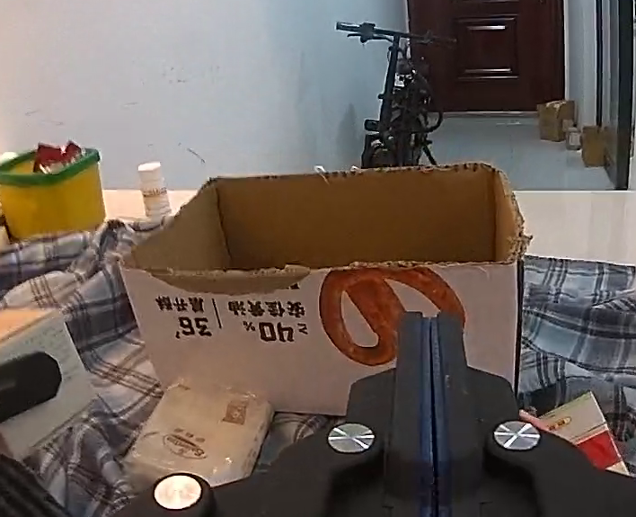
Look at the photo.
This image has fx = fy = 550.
How far does the camera sit from pixel <568, 147>? Report lengths in millimeters. Just the number. -> 3131
How far does the camera sit from pixel <484, 66>? Report lengths in millimeters. Just the number. -> 3885
How far does the camera sit from pixel <12, 132>? Report lengths in millimeters. Just the number. -> 860
